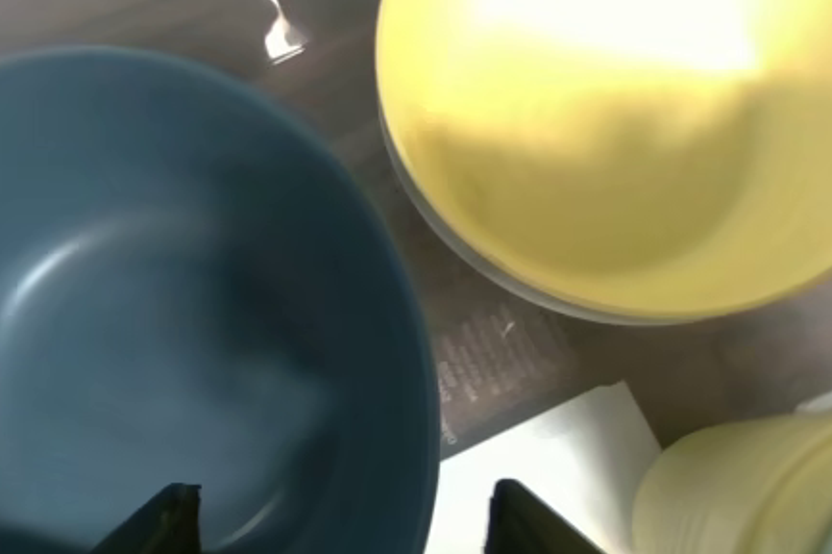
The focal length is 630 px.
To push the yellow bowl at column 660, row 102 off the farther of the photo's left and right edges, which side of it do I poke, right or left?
right
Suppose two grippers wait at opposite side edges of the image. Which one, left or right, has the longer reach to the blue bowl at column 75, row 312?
right
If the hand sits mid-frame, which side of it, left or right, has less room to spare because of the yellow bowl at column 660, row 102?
right
